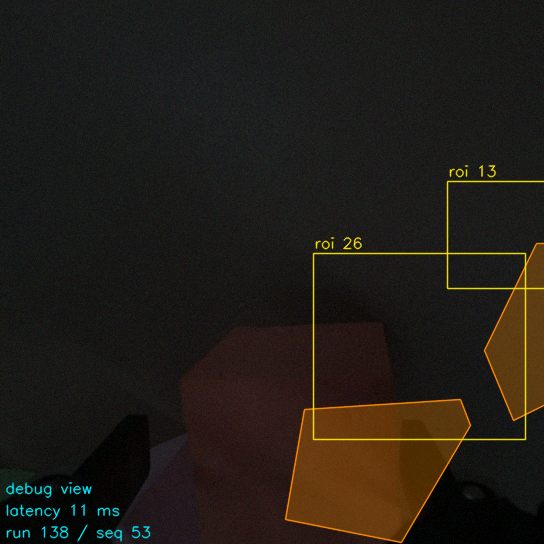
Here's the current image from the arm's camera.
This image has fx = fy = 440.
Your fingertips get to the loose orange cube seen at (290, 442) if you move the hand 7 mm right, 17 mm up and 35 mm back.
